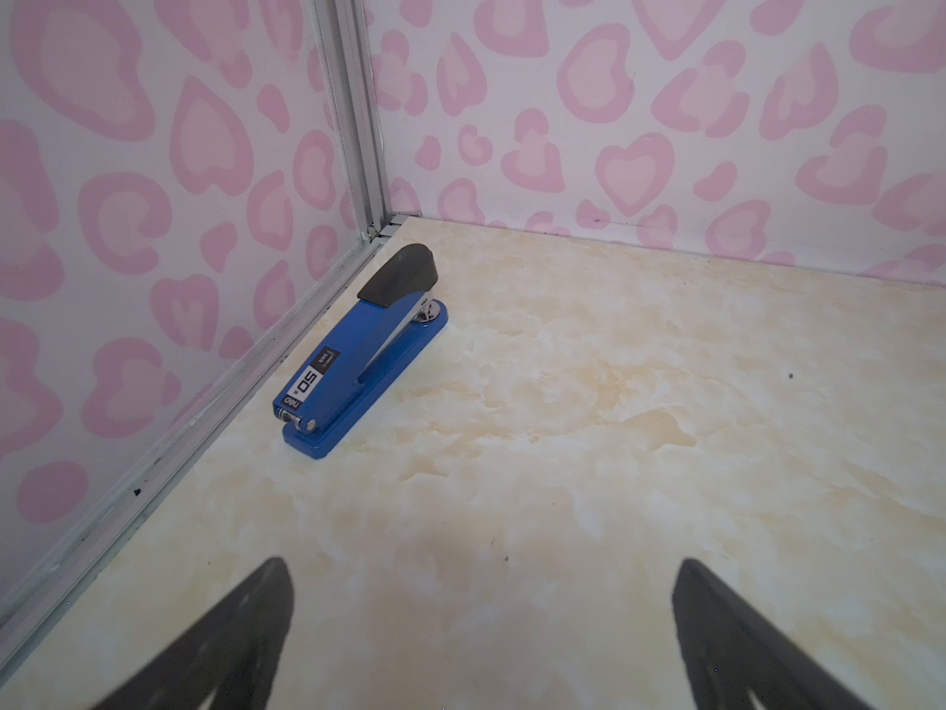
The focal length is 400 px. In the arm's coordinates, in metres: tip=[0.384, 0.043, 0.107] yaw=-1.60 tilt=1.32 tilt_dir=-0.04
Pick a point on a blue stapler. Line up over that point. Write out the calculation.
Blue stapler: at (362, 351)
Going straight down, the gripper lands at: (472, 692)
Offset right in the picture ≈ -0.067 m
Offset up in the picture ≈ 0.152 m
Picture right, in the arm's axes = (cos(yaw), sin(yaw)) = (cos(-1.60), sin(-1.60)) = (-0.029, -1.000)
Picture up, in the arm's axes = (-sin(yaw), cos(yaw)) = (1.000, -0.029)
Move = offset right * picture right + offset up * picture up = -0.067 * (-0.029, -1.000) + 0.152 * (1.000, -0.029) = (0.154, 0.063) m
Target = tip + move = (0.384, 0.043) + (0.154, 0.063) = (0.538, 0.106) m
Distance to move = sqrt(0.154^2 + 0.063^2) = 0.166 m
Already lined up (within 0.02 m)? 0.166 >= 0.02, so no
